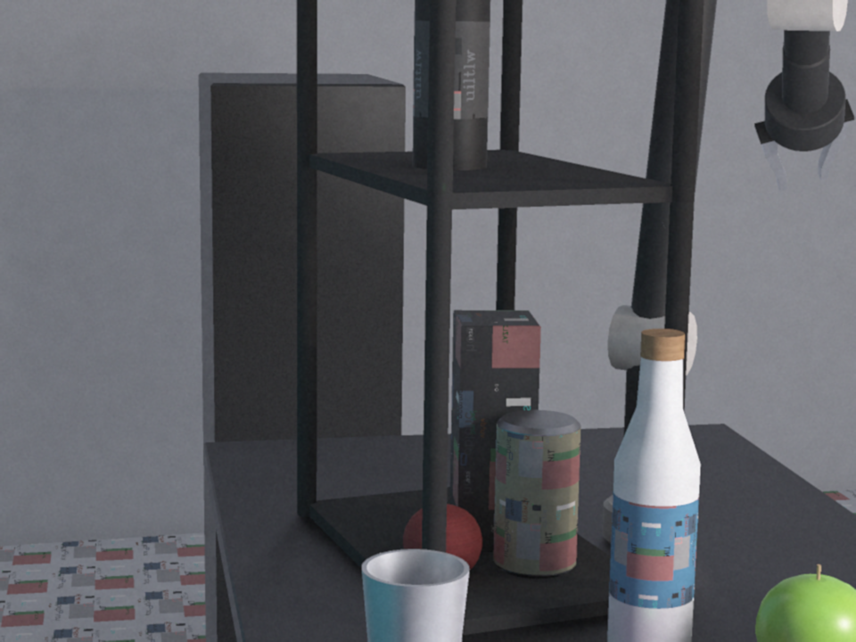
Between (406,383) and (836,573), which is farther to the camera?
(406,383)

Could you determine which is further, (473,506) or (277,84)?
(277,84)

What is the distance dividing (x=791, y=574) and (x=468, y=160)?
0.43m

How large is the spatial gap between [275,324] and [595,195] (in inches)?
53.91

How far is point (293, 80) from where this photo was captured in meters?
2.48

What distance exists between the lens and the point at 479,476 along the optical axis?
129.5cm

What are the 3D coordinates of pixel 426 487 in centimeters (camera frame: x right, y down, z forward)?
(-0.1, 11.8, 112.7)

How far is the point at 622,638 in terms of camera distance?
1.13 meters

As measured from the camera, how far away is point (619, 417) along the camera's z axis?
151.19 inches

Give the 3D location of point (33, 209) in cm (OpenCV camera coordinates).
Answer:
(-84.5, -23.8, 340.4)

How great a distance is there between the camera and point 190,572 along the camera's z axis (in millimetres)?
3384

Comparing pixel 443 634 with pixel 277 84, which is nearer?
pixel 443 634

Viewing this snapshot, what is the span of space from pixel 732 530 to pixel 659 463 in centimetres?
34.2

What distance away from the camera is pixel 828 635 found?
1.04 m

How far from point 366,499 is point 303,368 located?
0.14 meters

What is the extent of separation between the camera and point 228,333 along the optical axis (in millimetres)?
2445

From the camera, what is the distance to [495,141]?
3630 millimetres
